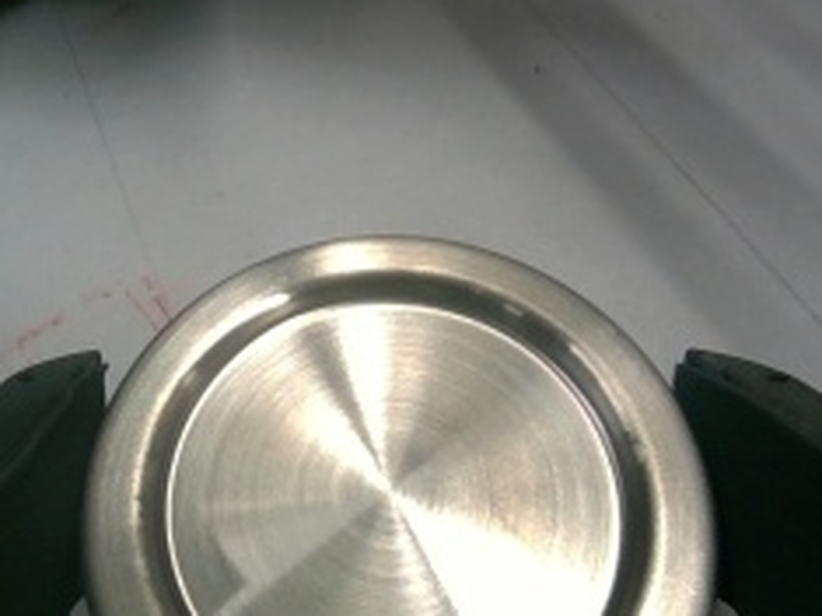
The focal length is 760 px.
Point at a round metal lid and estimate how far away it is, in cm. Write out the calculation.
Pixel: (400, 526)
Edges: (89, 504), (704, 504)
Span in the image = 704 − 89 = 615 px
Real span ≈ 6.1 cm
Distance from the camera = focal length × real span / span in the image = 760 × 6.1 / 615 = 7.5 cm
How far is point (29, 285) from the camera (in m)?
0.13
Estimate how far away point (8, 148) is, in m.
0.14
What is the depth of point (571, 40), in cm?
15.2
